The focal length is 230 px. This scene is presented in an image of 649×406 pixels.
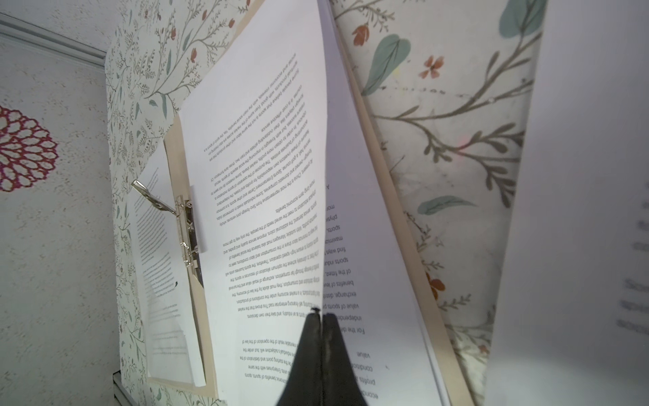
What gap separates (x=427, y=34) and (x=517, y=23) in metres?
0.036

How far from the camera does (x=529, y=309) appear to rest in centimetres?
9.2

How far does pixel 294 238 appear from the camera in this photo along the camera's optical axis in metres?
0.163

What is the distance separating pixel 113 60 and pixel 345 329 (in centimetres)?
69.2

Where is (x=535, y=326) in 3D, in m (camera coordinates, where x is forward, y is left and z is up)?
(0.091, -0.086, -0.049)

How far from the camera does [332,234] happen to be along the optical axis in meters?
0.145

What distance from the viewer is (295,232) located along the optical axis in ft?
0.531

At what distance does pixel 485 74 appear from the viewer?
100 millimetres

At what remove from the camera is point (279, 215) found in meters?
0.171

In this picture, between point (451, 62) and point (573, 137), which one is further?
point (451, 62)

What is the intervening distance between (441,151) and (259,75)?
151mm

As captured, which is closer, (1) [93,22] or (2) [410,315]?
(2) [410,315]

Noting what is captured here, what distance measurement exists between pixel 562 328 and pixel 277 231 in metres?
0.155

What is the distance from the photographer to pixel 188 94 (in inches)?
10.83

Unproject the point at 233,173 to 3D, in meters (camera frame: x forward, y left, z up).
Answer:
(0.208, 0.082, 0.020)

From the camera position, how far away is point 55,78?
21.07 inches

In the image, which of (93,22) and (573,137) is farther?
(93,22)

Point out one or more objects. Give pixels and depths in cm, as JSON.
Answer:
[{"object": "folder", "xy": [173, 158], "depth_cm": 29.9}]
